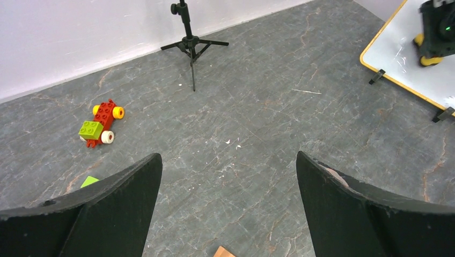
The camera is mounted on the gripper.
Query: If you're looking at the green brick at pixel <90, 130> in the image and want to look at the black clip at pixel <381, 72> next, which way do you shift your gaze, right or left?
[1] right
[2] left
Result: 1
Query: If y counts upward from the bottom of the image, does max(y of the black clip, y of the green brick at pixel <90, 130>) equal the y of the black clip?
[1] no
[2] yes
Result: 2
Query: Which side edge of the image is the black clip not nearer to than the green brick at pixel <90, 130>, left or right?
[1] right
[2] left
Result: 2
